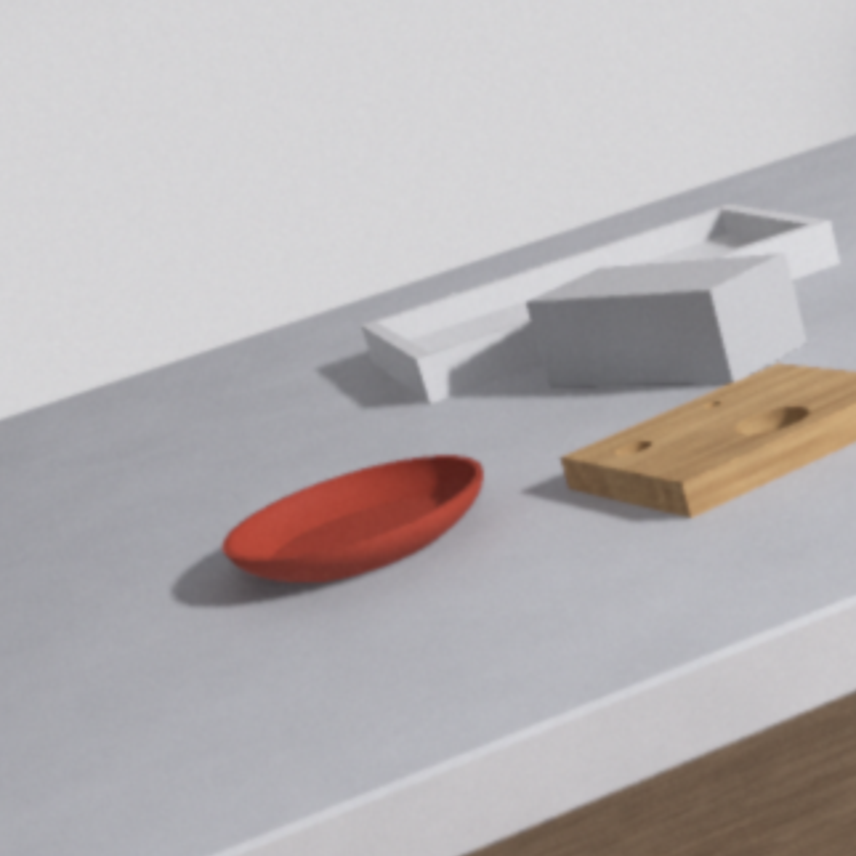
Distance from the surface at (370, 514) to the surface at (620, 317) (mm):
165 mm
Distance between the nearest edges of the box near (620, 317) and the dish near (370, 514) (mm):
130 mm
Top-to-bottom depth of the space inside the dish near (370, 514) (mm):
14 mm
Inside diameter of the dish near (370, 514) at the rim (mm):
101 mm
